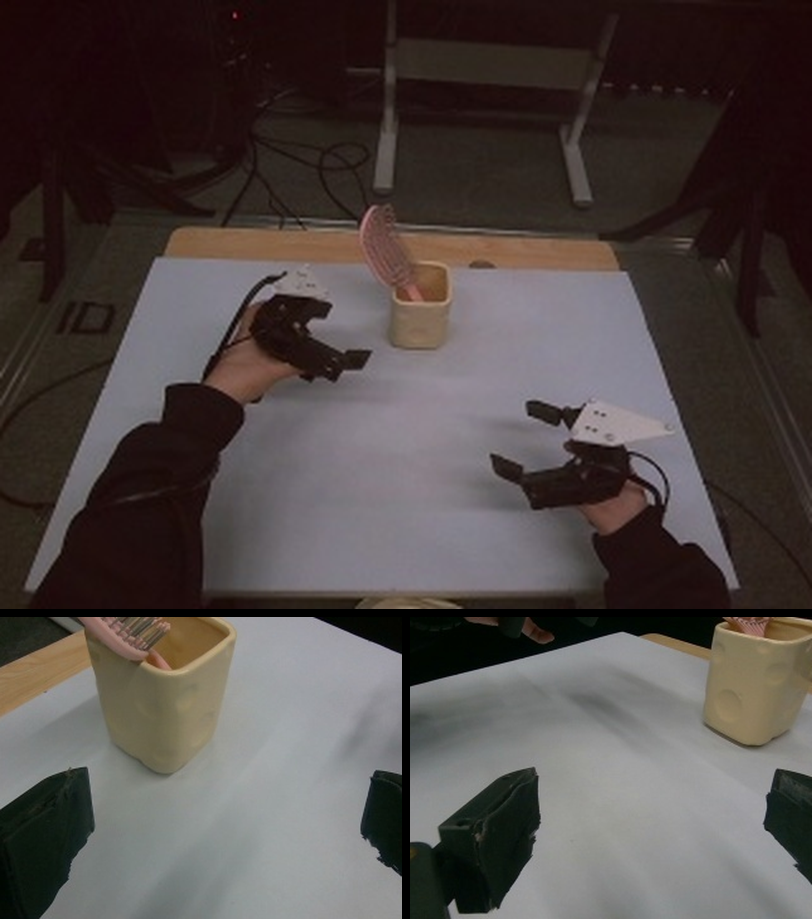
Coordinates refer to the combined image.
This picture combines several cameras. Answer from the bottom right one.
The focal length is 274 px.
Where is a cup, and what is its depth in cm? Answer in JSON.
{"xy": [762, 681], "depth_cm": 23.7}
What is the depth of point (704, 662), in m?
0.476
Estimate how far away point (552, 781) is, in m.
0.268
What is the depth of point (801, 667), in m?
0.238
